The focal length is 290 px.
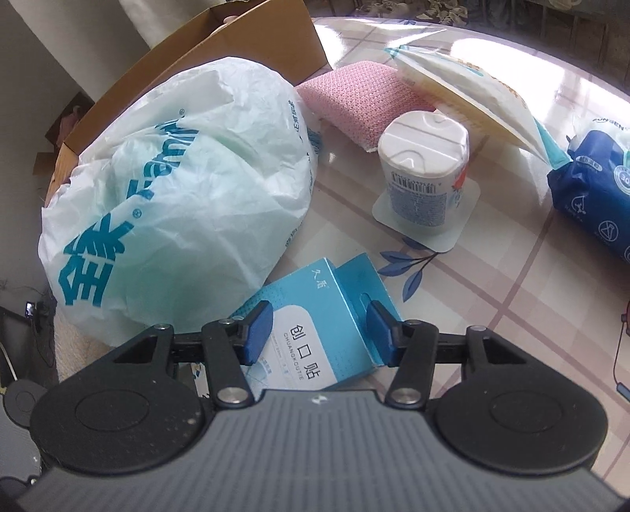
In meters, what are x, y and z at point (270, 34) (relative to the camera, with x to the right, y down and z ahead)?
(-0.056, -0.237, 0.274)

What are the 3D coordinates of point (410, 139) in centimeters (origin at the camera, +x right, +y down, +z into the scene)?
(5.0, -5.5, 14.9)

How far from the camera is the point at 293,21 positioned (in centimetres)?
28.3

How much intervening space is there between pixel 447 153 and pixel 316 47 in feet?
0.943

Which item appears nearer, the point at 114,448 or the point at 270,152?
the point at 114,448

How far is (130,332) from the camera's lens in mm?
142

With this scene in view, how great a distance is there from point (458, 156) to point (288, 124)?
0.372 feet

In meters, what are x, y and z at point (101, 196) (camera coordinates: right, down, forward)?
(-0.128, -0.026, 0.138)

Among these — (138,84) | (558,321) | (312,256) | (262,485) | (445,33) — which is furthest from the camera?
(138,84)

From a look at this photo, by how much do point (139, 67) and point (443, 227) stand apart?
0.565 meters

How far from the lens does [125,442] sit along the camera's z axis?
0.036m

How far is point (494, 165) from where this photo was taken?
195 mm

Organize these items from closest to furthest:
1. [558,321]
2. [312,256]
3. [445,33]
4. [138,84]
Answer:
[558,321], [312,256], [445,33], [138,84]

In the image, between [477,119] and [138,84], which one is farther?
[138,84]

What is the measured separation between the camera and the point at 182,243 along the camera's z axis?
129 mm

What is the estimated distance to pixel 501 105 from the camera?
145mm

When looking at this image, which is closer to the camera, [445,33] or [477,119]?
[477,119]

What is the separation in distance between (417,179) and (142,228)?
0.447 ft

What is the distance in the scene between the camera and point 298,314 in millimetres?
171

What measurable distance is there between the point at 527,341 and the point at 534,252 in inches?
2.35

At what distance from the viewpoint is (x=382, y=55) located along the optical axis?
1.044 feet

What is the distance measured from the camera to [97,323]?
0.126 m

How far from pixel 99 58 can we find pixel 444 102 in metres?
0.972
